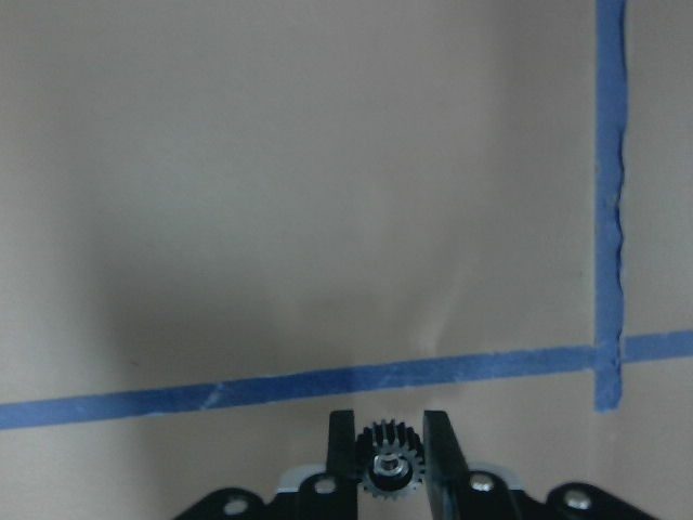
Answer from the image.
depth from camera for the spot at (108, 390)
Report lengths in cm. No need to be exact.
~18 cm.

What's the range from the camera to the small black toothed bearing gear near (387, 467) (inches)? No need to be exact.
~6 in.

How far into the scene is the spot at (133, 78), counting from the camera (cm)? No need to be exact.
~15 cm.

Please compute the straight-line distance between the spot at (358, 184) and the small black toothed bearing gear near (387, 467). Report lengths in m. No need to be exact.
~0.09 m.

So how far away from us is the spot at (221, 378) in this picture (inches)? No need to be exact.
~7 in.

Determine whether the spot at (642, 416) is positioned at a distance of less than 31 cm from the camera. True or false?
True.

